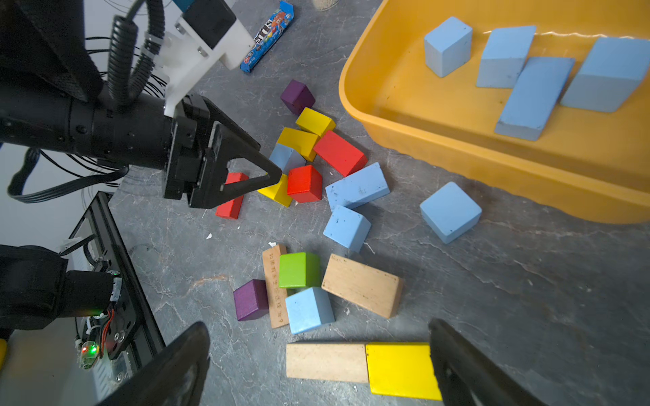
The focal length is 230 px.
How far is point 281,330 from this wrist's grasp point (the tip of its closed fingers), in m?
0.159

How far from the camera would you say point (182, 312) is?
30.6 centimetres

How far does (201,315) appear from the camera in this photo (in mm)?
288

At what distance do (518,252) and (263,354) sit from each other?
0.792 feet

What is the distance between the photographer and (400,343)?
0.560 ft

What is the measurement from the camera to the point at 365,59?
22.4 cm

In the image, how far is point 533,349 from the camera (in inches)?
5.81

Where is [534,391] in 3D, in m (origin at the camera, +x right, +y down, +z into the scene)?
(0.135, 0.111, 0.142)

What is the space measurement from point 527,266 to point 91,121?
1.045ft

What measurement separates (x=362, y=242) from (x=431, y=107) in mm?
145

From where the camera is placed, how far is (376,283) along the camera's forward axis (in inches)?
6.93

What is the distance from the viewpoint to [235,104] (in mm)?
405

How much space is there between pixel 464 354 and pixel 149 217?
1.647 feet

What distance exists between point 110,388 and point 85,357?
0.187 feet

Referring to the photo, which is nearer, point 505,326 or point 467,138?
point 505,326

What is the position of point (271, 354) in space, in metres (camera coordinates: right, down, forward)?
(-0.047, 0.143, 0.229)

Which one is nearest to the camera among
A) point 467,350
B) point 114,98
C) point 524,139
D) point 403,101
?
point 467,350

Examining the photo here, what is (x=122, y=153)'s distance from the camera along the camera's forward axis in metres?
0.174

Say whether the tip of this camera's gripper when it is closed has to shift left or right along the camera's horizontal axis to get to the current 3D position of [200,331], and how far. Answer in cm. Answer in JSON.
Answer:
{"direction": "left", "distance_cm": 4.7}

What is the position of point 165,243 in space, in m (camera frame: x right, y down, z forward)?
(-0.249, 0.063, 0.372)

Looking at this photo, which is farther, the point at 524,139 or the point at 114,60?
the point at 524,139

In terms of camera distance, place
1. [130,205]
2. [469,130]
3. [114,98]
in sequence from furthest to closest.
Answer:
[130,205] → [469,130] → [114,98]

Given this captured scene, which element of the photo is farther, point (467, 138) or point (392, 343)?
point (467, 138)

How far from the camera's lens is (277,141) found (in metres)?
0.324

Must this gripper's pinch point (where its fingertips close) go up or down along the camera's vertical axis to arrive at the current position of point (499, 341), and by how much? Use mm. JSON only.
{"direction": "down", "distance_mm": 39}

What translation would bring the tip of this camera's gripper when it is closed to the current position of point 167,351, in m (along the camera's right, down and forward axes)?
(-0.051, -0.005, -0.020)

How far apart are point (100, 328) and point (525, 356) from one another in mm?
519
